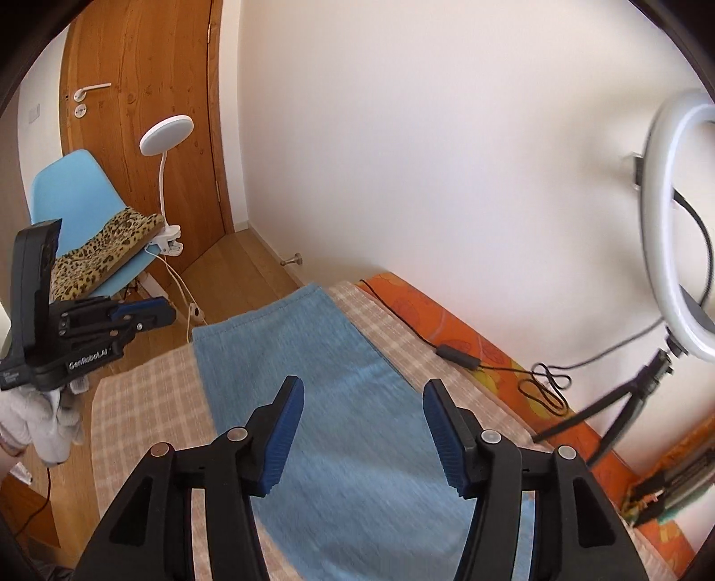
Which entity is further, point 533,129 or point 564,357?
point 564,357

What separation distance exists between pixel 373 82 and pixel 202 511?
0.731m

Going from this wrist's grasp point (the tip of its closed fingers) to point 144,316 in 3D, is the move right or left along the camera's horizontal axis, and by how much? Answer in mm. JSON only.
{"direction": "left", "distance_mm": 216}

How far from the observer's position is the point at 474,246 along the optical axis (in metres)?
0.403

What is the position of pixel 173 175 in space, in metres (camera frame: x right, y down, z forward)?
(-0.920, -0.657, 1.015)

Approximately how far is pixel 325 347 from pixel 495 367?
0.275 metres

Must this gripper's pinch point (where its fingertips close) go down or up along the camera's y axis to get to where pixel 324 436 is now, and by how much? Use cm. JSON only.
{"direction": "down", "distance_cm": 12.1}

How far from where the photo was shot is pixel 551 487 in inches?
2.10

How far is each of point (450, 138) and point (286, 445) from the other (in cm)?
43.9

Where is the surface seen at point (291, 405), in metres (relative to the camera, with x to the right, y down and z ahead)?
(-0.026, 0.036, 0.096)

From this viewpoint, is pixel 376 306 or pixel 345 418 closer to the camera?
pixel 345 418

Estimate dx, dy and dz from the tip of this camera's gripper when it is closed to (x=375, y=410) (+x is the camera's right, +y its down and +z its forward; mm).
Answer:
(18, 95, 216)

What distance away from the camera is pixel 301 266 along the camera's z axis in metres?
1.084

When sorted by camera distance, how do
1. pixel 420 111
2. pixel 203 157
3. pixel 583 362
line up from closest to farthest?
pixel 583 362
pixel 420 111
pixel 203 157

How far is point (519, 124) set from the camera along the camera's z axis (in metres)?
0.252

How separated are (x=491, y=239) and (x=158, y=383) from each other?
1.873ft

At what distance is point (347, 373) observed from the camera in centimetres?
38.7

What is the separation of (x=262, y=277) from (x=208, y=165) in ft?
2.471

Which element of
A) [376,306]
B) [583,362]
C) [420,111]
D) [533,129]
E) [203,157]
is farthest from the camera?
[203,157]

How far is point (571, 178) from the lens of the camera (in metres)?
0.231

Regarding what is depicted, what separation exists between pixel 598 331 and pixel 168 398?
0.624m

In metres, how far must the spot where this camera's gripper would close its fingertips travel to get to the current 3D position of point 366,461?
0.216

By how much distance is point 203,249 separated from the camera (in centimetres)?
142.6

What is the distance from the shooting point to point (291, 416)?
0.094m

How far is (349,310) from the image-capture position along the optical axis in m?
0.498

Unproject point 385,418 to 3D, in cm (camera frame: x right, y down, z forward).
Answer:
(3.2, 14.1, 33.5)
